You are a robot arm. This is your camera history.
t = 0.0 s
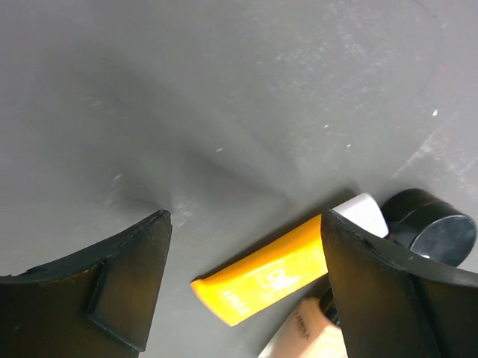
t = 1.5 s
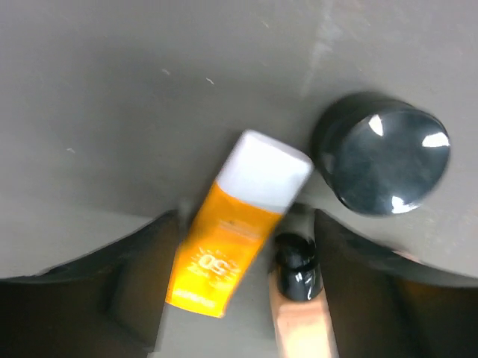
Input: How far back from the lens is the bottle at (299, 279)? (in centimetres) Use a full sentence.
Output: In this image, the depth of the bottle at (299, 279) is roughly 14.8cm.
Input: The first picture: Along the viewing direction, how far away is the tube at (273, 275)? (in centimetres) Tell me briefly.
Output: Measured from the camera, the tube at (273, 275) is 16.7cm away.
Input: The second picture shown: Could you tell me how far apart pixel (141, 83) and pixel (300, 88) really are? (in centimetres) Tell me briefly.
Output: A string stretched from pixel (141, 83) to pixel (300, 88) would measure 6.7cm.
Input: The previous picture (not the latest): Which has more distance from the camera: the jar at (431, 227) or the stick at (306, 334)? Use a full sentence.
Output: Of the two, the stick at (306, 334) and the jar at (431, 227), the farther is the stick.
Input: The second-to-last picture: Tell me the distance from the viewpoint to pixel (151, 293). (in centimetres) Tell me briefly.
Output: Pixel (151, 293) sits 11.9cm from the camera.
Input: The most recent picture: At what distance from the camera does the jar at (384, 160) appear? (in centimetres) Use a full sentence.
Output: Along the camera's viewing axis, the jar at (384, 160) is 10.7cm out.
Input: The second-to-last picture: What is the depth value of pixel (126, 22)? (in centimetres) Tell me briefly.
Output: Pixel (126, 22) has a depth from the camera of 11.8cm.
